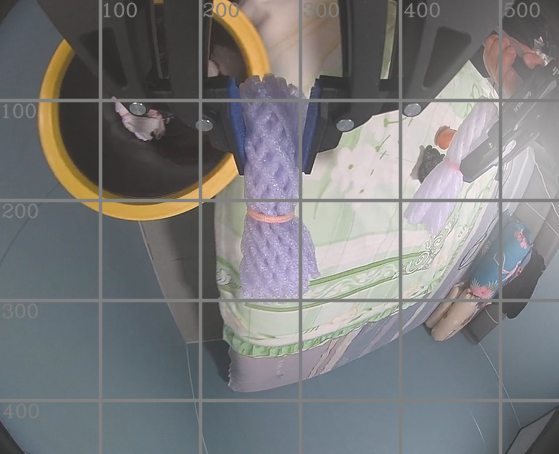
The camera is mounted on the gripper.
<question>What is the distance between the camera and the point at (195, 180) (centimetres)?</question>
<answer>25.1 cm</answer>
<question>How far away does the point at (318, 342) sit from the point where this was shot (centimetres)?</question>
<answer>79.3 cm</answer>
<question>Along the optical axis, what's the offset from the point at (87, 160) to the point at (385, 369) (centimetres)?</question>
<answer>119.5 cm</answer>
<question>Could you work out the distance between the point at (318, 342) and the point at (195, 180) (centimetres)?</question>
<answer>78.7 cm</answer>
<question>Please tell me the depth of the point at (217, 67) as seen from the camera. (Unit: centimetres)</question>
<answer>32.1 cm</answer>
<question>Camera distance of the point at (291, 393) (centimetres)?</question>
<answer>123.5 cm</answer>
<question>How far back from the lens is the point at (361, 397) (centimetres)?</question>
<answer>120.7 cm</answer>
